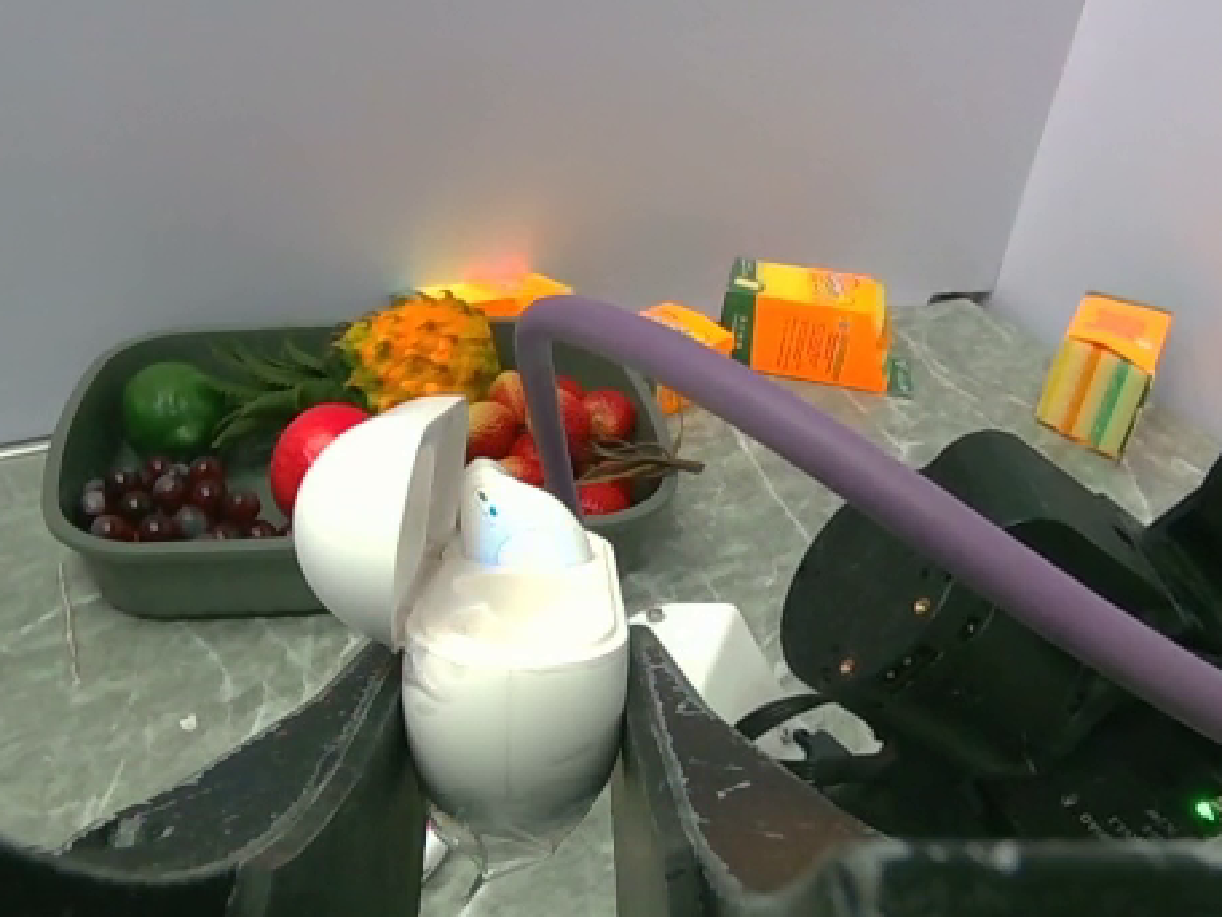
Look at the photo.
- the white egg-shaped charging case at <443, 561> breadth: 4.8 cm
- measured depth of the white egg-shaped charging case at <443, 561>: 12.9 cm
